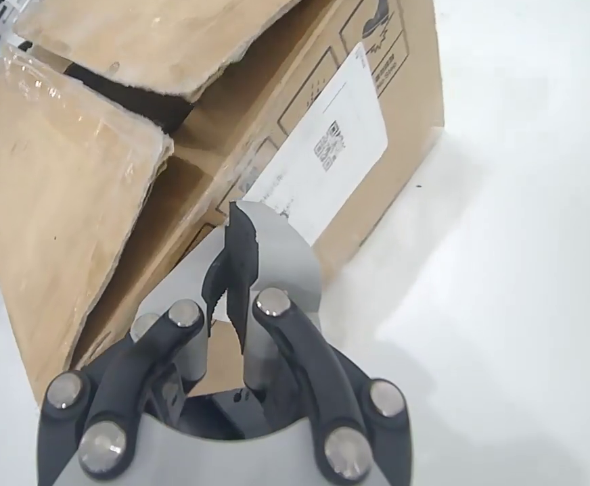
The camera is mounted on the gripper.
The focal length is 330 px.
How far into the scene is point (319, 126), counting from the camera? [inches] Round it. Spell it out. Six inches.
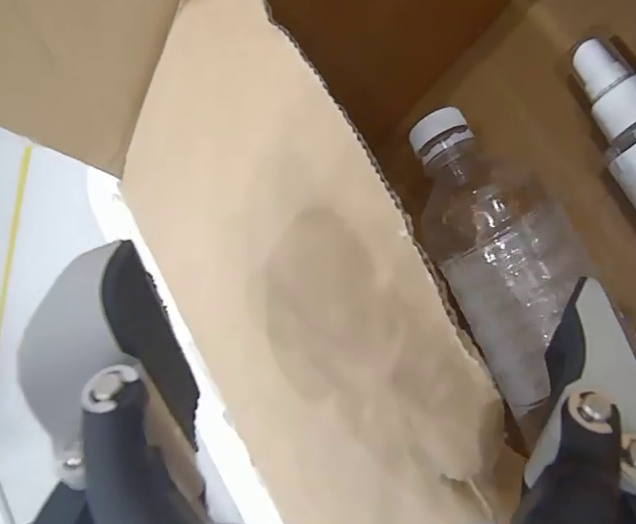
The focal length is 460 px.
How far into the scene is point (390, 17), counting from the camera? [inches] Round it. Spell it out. Nine inches.
